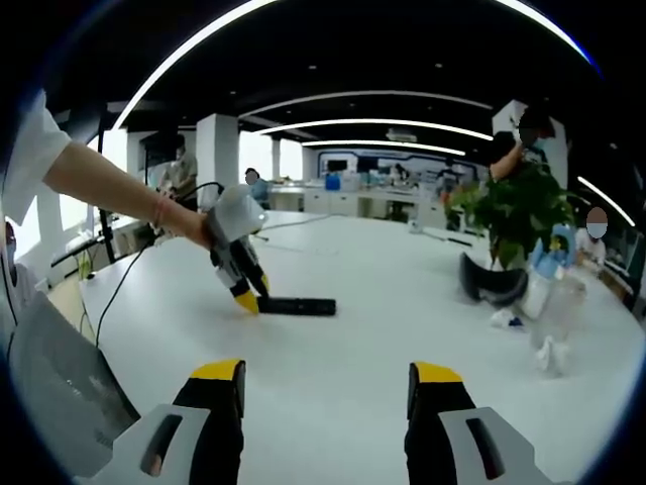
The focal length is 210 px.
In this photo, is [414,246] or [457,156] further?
[457,156]

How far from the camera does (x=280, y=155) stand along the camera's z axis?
475.6 centimetres

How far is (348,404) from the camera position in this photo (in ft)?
0.637

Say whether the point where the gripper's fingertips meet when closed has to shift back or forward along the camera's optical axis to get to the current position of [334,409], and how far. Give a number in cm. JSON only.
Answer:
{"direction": "forward", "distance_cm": 6.0}

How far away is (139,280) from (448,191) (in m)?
3.149

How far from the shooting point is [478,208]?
40.6 cm

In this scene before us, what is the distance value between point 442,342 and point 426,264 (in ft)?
1.043

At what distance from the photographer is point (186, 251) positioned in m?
0.629

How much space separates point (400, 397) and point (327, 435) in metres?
0.094

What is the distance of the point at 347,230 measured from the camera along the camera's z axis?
2.793 feet

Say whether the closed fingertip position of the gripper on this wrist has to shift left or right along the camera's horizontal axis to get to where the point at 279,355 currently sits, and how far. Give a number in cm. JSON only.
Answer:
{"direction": "left", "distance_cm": 7.1}

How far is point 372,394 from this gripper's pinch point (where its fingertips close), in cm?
13.3

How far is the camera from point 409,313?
1.146ft

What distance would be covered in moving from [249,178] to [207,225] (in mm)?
2666

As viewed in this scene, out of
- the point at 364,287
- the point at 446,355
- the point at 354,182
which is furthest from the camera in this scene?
the point at 354,182

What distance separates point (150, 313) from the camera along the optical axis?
308 millimetres

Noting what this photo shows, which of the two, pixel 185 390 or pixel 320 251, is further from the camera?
pixel 320 251

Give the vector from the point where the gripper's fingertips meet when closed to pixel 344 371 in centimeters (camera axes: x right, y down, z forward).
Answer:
(1.5, 8.4, 11.3)

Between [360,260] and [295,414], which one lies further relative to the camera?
[360,260]

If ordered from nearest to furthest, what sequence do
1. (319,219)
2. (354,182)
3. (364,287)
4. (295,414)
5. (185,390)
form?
(185,390) → (295,414) → (364,287) → (319,219) → (354,182)

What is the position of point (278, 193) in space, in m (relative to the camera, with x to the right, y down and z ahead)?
(-0.710, -1.036, 3.187)

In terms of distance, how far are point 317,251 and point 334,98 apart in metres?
3.677

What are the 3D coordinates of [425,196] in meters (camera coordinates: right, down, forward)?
(1.404, -0.870, 2.620)

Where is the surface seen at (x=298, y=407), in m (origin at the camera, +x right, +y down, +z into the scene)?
(-0.027, 0.159, 0.190)

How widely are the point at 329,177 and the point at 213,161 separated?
210.1cm

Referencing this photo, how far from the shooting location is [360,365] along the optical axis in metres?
0.249

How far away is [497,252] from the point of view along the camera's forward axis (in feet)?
1.236
